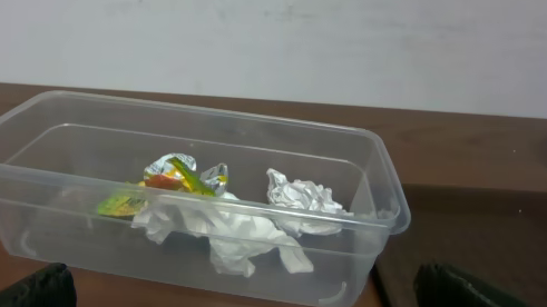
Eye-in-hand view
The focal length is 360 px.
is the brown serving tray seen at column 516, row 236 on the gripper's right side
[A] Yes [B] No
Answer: [A]
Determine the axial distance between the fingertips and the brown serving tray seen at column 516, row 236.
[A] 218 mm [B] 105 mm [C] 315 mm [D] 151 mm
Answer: [A]
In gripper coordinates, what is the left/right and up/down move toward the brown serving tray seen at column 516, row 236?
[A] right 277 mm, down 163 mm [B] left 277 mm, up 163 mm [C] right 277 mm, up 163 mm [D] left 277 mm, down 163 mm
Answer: [A]
